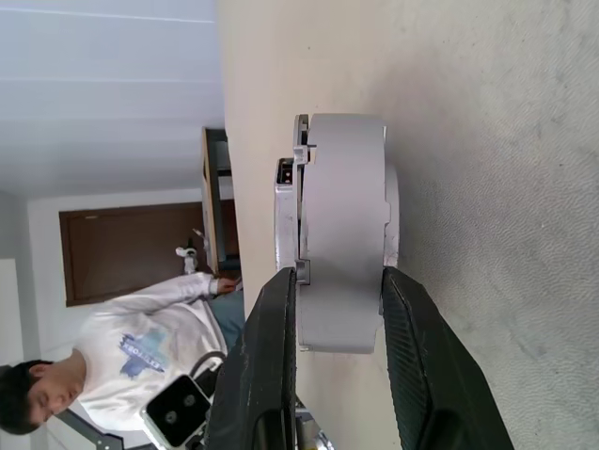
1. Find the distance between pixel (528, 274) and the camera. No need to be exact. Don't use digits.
four inches
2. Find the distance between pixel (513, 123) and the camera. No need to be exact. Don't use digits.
four inches
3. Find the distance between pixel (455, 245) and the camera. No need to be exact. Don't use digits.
five inches
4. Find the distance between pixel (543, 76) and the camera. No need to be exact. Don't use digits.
three inches
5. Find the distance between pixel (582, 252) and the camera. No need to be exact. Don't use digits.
three inches
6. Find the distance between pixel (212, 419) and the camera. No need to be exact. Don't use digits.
two inches
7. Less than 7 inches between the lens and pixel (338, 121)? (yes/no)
yes
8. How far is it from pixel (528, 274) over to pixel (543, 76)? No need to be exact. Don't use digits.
two inches
